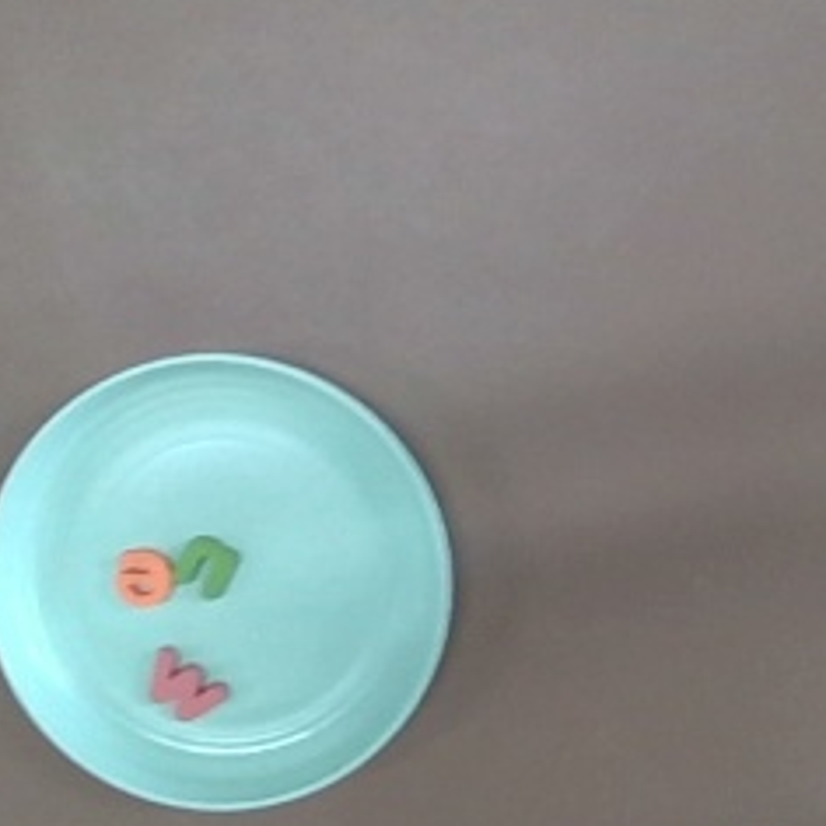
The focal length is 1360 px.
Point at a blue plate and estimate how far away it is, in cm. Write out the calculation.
Location: (215, 540)
Edges: (54, 418), (380, 744)
Apparent size = sqrt((380 - 54)^2 + (744 - 418)^2) = 461 px
True size: about 19.8 cm
Depth = focal length * true size / apparent size = 1360 * 19.8 / 461 = 58.4 cm
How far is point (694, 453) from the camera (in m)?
0.59
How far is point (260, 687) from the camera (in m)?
0.60
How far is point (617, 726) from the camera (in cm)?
60.1
